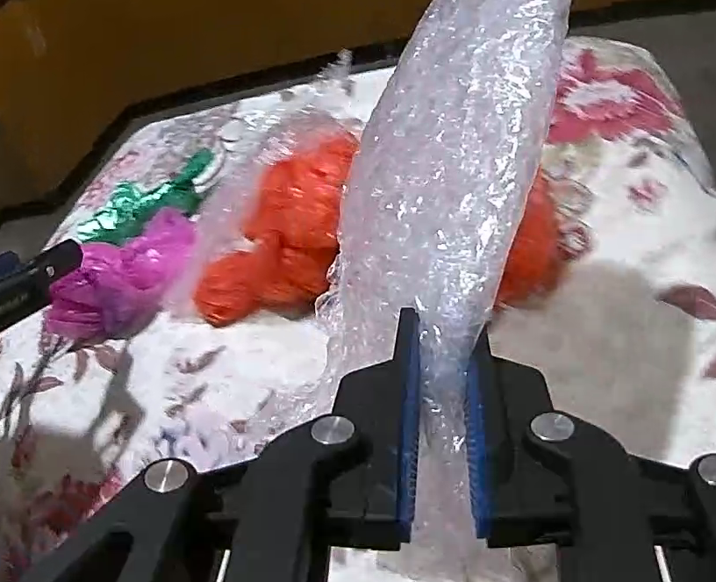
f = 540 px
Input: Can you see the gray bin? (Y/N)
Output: N
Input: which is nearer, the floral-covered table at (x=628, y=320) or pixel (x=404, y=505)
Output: pixel (x=404, y=505)
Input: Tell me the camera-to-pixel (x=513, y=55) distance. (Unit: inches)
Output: around 4.7 in
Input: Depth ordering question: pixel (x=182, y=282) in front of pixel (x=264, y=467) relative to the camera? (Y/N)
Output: N
